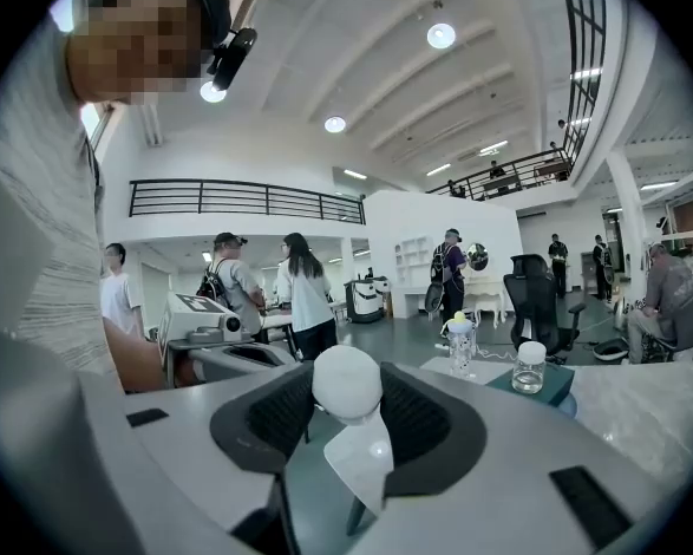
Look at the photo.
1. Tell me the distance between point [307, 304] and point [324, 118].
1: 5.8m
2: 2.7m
1: 5.8m
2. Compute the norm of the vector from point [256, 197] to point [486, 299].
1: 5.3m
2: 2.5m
1: 5.3m
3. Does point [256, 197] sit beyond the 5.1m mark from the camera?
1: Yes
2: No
2: No
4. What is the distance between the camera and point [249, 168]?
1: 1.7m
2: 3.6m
2: 3.6m
